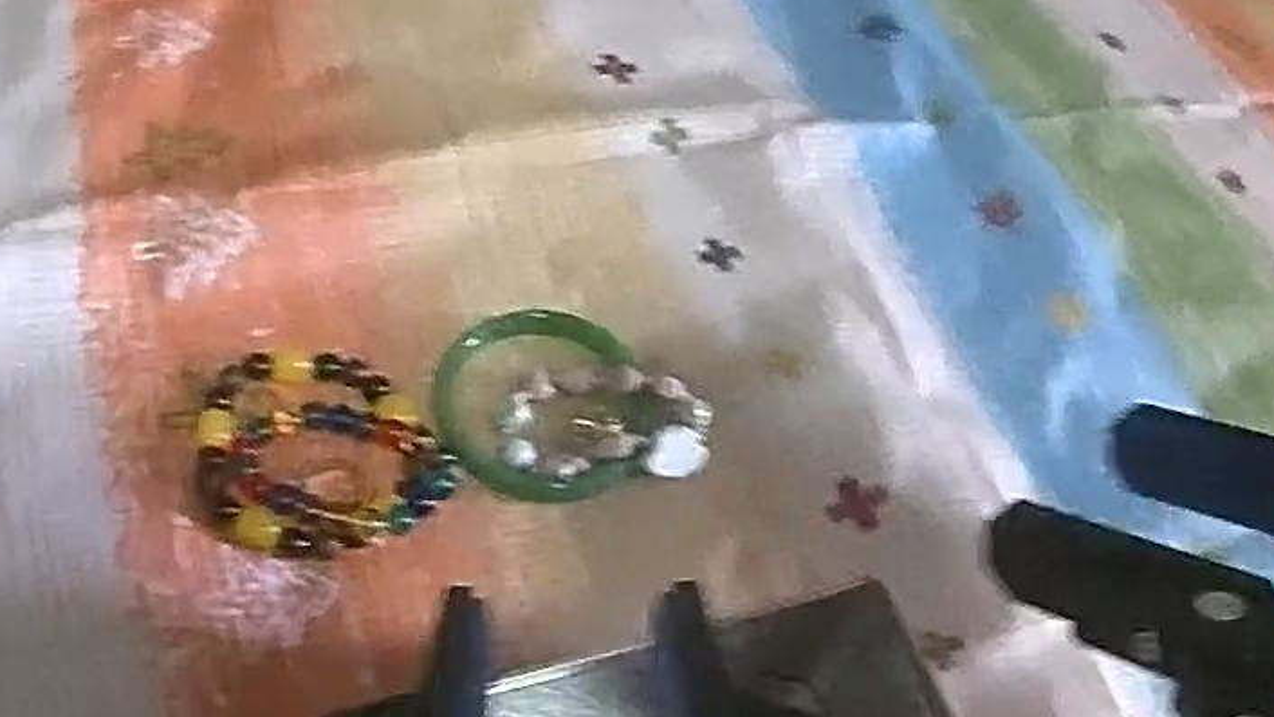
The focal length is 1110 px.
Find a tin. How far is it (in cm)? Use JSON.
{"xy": [885, 663], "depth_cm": 27.6}
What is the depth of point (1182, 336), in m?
0.447
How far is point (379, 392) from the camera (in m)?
0.369
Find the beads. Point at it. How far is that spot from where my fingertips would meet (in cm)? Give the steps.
Where the fingertips would meet: at (565, 642), depth ≈ 13.1 cm
Beads: at (311, 456), depth ≈ 35.2 cm
Ahead = object depth − fingertip depth = 35.2 − 13.1 = 22.1 cm
Right of the fingertips ≈ -8.3 cm
Down from the fingertips ≈ -0.2 cm
Distance = √(ahead² + right² + down²) = √(22.1² + (-8.3)² + (-0.2)²) = 23.6 cm
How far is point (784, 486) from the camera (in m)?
0.369
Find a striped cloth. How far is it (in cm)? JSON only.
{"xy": [9, 176], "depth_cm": 39.7}
